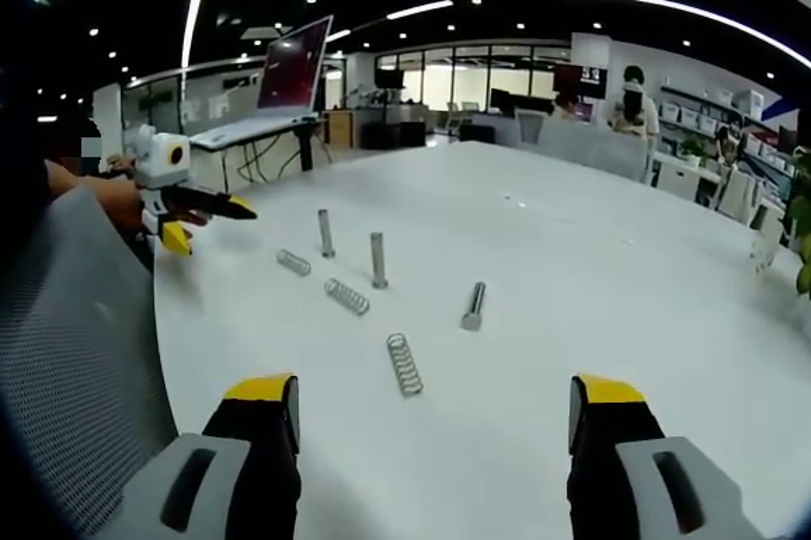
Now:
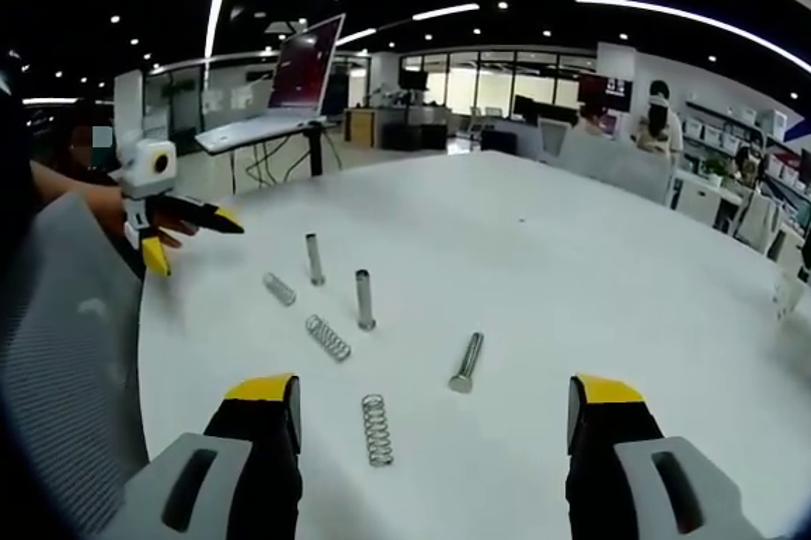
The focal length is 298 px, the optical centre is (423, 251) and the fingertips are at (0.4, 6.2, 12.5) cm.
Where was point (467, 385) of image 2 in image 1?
[477, 322]
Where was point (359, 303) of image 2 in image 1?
[374, 265]
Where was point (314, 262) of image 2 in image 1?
[326, 237]
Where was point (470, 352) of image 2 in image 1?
[478, 295]
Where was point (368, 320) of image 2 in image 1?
[381, 280]
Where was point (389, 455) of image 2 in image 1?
[418, 384]
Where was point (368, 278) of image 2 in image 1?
[381, 242]
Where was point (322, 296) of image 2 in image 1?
[335, 265]
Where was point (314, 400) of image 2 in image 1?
[337, 356]
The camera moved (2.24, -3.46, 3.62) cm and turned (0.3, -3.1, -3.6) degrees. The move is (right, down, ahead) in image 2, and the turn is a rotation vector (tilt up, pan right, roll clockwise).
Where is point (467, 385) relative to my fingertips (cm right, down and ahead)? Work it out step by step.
Same point in image 1: (477, 322)
Lens distortion: too large to triangulate
Depth by eye ≈ 20.3 cm
Right of the camera ≈ 3.3 cm
Down from the camera ≈ 9.9 cm
Offset = (right, down, depth) - fingertips = (3.3, 9.9, 20.3) - (0.4, 6.2, 12.5) = (2.9, 3.7, 7.8) cm
Is that point where the fingertips would close? no
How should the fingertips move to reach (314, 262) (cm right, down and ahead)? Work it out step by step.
Same point in image 1: (326, 237)
Lens distortion: small
With the camera's turn undone = (326, 237) rotated by (-0.3, 3.1, 3.6) degrees = (345, 233)
Parallax in x = 345 - 314 = 31 px
Pixels from centre = 345 - 423 = -78 px
Depth = (focal length · move right - pixels from centre · move ahead) / parallax = (298 · 2.24 - (-78) · 3.62) / 31 = (667.52 - (-282.36)) / 31 = 949.88 / 31 = 30.6 cm
Right of the camera ≈ -11.7 cm
Down from the camera ≈ 1.2 cm
Offset = (right, down, depth) - fingertips = (-11.7, 1.2, 30.6) - (0.4, 6.2, 12.5) = (-12.1, -5.0, 18.1) cm
Is that point where the fingertips would close? no
